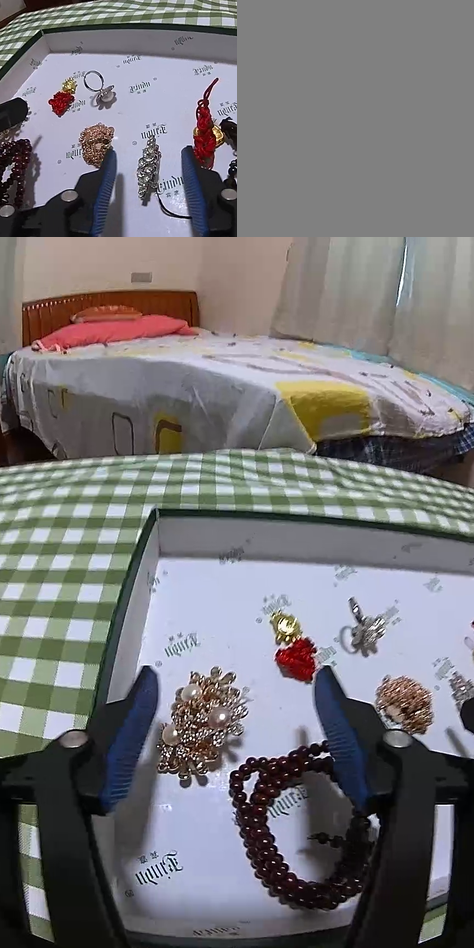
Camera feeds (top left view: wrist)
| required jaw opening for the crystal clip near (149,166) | 1.4 cm |
